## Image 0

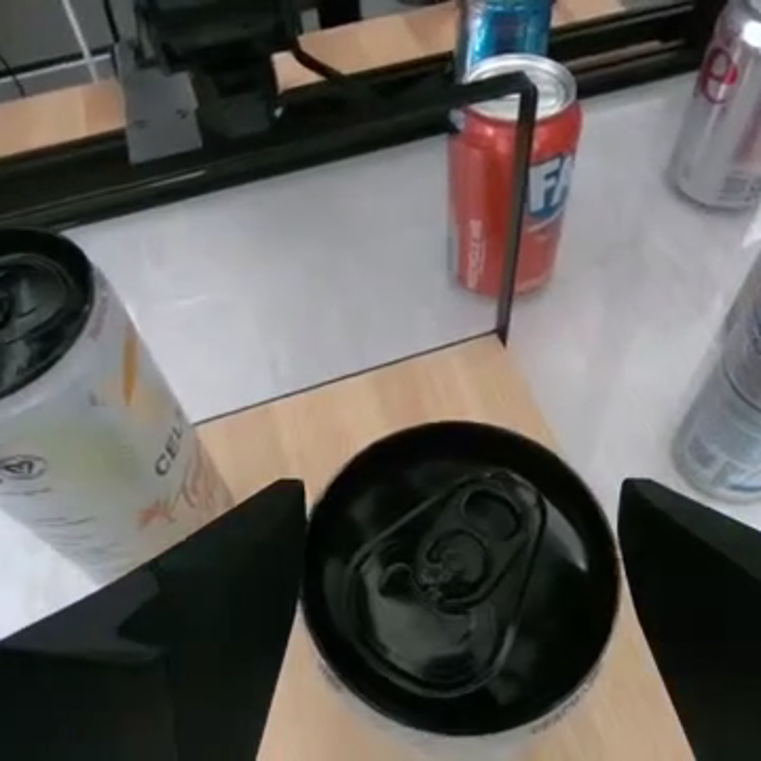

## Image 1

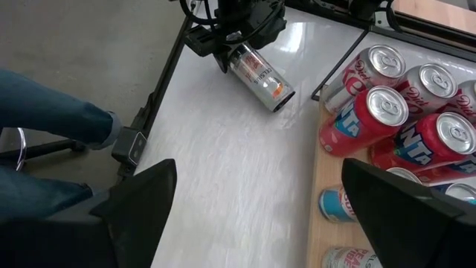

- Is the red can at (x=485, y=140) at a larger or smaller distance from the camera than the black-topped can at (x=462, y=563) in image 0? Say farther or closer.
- farther
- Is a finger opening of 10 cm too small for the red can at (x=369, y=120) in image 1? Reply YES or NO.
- NO
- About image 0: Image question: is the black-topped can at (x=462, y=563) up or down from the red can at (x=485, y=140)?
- down
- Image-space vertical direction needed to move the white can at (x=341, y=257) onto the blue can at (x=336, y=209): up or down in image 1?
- up
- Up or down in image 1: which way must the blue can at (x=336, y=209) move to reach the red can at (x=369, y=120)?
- up
